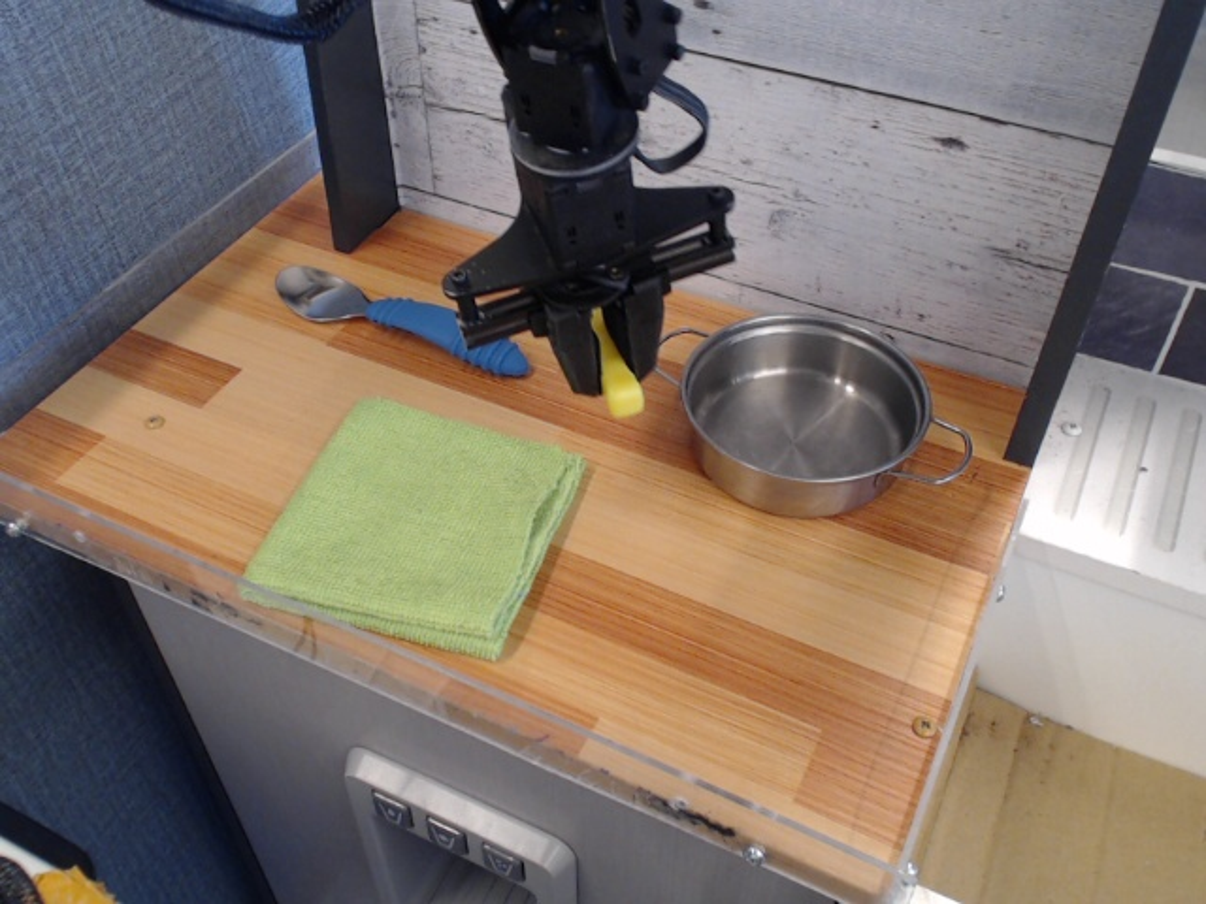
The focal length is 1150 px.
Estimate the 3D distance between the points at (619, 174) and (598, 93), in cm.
3.6
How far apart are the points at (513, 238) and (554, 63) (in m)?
0.080
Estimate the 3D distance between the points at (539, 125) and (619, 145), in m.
0.024
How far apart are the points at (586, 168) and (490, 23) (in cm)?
4.8
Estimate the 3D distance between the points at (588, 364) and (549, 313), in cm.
3.2
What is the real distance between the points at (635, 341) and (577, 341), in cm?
2.4
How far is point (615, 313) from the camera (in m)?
0.425
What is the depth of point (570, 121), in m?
0.329
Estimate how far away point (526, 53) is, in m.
0.316
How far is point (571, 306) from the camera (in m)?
0.384
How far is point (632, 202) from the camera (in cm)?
36.1
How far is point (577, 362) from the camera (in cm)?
40.5
